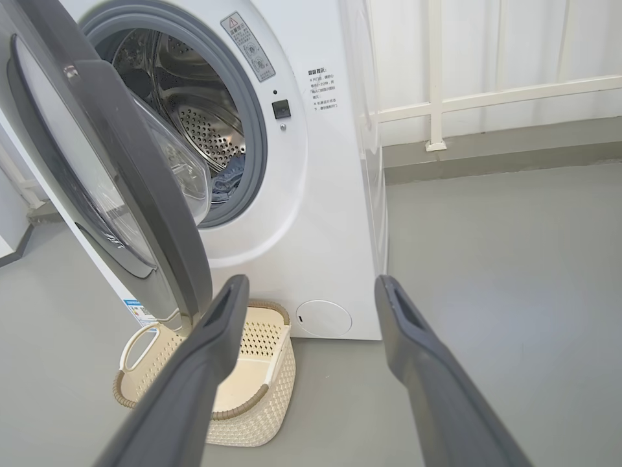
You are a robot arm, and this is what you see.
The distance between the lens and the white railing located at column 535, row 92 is 104.5 cm.
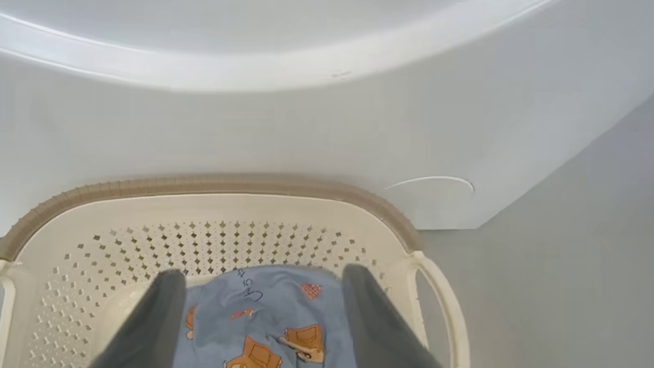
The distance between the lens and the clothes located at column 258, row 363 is 29.0 cm.
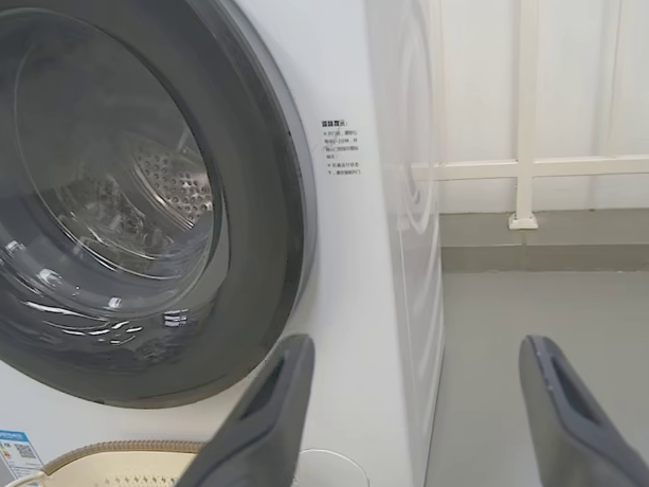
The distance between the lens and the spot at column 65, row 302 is 59.2 cm.
